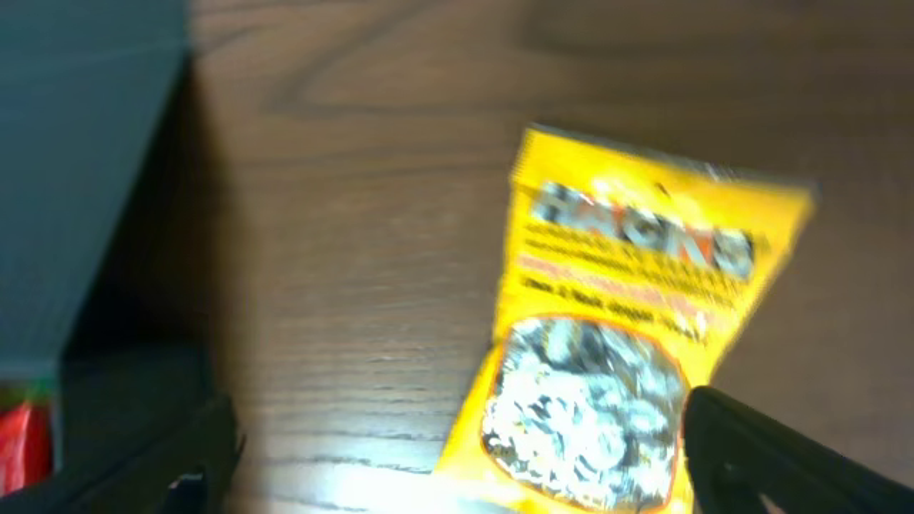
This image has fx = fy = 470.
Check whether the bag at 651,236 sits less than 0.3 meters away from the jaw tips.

yes

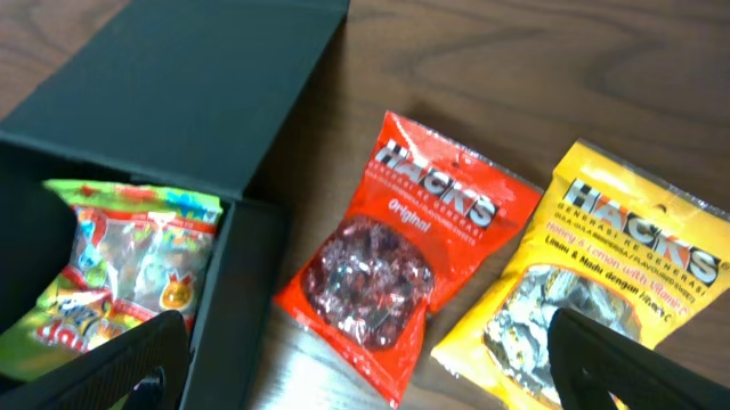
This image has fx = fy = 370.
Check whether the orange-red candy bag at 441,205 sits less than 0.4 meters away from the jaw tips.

yes

